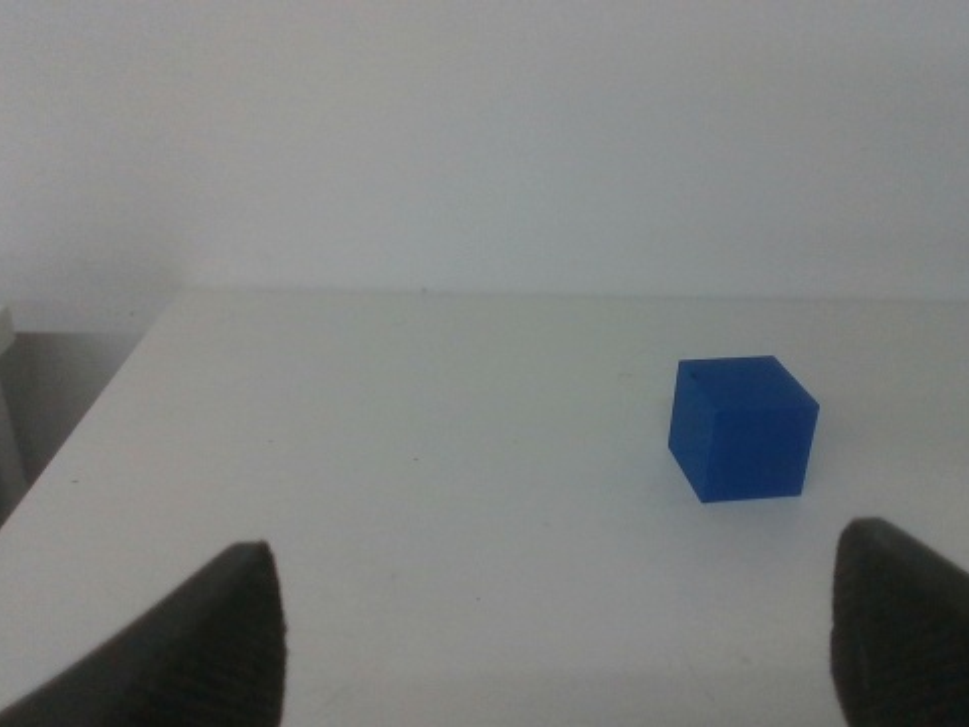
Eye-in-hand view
In the real world, how wide is the blue cube? Roughly is fine.
Maybe 3 inches.
What's the camera's distance to the blue cube? Roughly is fine.
17 inches or so.
